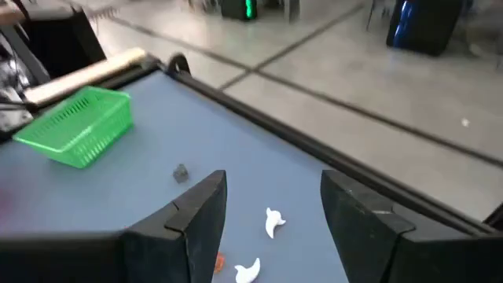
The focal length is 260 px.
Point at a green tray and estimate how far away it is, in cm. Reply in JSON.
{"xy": [88, 109], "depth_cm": 49.2}
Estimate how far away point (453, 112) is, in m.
1.54
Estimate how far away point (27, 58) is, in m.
1.36
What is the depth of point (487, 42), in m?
2.08
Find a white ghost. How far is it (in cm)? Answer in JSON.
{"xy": [275, 220], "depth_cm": 31.2}
